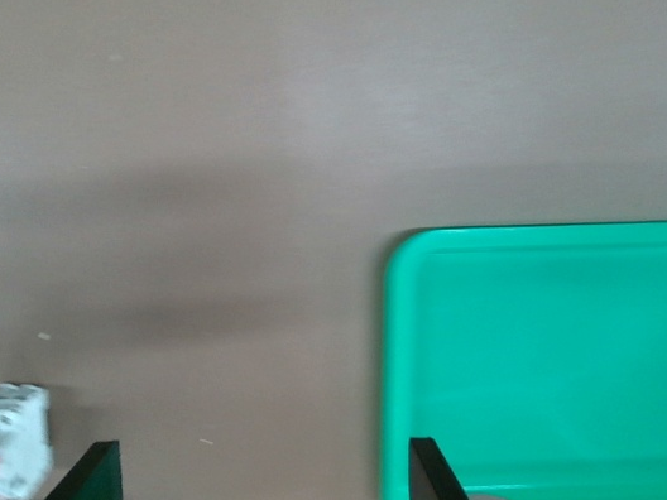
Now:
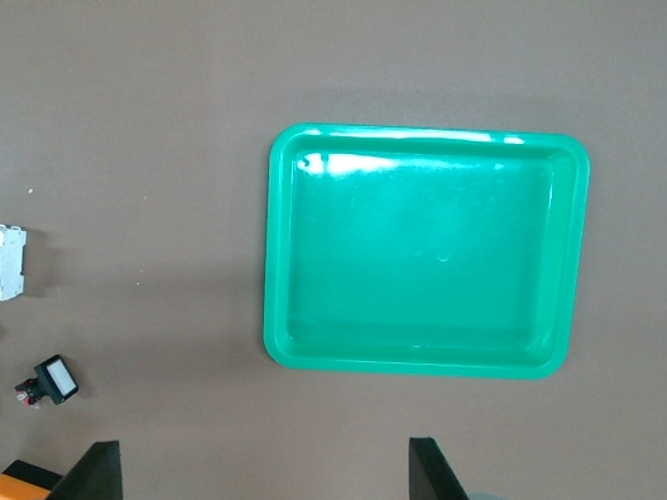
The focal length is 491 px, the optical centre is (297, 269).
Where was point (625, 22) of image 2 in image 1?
out of view
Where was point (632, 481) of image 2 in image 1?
out of view
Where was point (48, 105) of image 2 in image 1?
[55, 218]
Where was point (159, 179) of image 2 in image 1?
[226, 309]
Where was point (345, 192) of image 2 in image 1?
[483, 307]
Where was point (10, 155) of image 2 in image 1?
[9, 292]
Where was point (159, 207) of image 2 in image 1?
[229, 345]
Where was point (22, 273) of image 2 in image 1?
[47, 443]
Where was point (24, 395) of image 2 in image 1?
out of view
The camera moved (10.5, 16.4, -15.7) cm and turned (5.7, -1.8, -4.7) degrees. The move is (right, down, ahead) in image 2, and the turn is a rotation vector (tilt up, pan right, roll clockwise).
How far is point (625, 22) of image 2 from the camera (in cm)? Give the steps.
Same point in image 1: out of view, so can't triangulate
Depth by eye ≈ 50.3 cm
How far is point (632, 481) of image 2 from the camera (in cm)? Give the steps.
Same point in image 1: out of view, so can't triangulate
Depth by eye ≈ 57.3 cm
